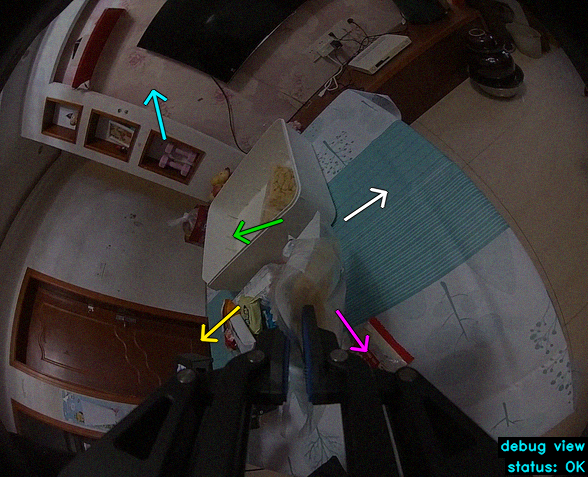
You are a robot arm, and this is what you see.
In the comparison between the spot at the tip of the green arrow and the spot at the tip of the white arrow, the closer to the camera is the spot at the tip of the white arrow.
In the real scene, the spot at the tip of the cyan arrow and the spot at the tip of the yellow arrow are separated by 2.242 meters, point to point.
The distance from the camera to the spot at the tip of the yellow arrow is 2.108 meters.
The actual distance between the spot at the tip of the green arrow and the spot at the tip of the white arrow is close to 0.414 meters.
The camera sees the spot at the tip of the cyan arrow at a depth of 0.853 meters.
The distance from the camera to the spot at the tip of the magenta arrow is 0.225 meters.
